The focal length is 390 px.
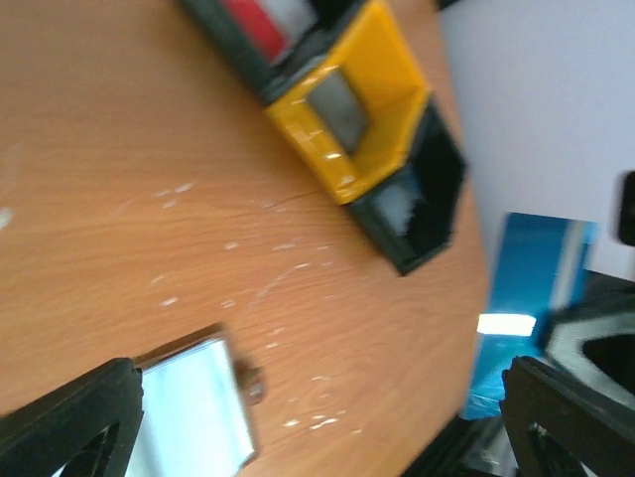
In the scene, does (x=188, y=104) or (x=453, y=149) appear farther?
(x=453, y=149)

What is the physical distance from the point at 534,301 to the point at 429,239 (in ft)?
0.975

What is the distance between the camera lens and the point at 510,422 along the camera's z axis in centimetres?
9.1

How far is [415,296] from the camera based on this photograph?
0.515 m

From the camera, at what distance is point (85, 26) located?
0.260 metres

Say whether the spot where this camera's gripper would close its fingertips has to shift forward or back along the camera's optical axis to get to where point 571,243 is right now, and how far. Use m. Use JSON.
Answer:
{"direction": "forward", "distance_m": 0.061}

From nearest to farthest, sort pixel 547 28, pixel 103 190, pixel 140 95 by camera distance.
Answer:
pixel 103 190 < pixel 140 95 < pixel 547 28

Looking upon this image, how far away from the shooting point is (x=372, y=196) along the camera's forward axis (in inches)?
15.24

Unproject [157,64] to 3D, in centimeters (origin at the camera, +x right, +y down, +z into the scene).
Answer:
(-12.0, -13.4, 29.4)

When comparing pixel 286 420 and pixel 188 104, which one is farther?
pixel 286 420

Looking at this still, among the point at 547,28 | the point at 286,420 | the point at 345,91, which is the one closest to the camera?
the point at 286,420

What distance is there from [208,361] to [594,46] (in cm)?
72.1

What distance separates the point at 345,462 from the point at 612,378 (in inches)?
11.13

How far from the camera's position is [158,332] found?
0.875 feet

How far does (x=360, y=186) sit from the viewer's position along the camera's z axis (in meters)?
0.380

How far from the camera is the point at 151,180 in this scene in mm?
278

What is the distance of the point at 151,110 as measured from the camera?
28.5cm

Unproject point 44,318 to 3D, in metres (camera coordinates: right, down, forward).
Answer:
(-0.155, 0.045, 0.221)

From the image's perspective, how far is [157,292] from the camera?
10.64 inches

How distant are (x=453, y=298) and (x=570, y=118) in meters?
0.356

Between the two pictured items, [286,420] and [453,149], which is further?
[453,149]

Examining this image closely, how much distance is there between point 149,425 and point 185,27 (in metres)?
0.301

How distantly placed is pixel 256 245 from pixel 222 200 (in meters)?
0.049

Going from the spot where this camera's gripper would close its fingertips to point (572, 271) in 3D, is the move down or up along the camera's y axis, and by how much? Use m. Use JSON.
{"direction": "up", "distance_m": 0.022}

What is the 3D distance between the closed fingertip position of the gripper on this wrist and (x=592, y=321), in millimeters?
130

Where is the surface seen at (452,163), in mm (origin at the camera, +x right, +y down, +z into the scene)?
(180, -99, 504)

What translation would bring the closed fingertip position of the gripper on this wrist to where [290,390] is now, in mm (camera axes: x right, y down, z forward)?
(-23, 98, 248)
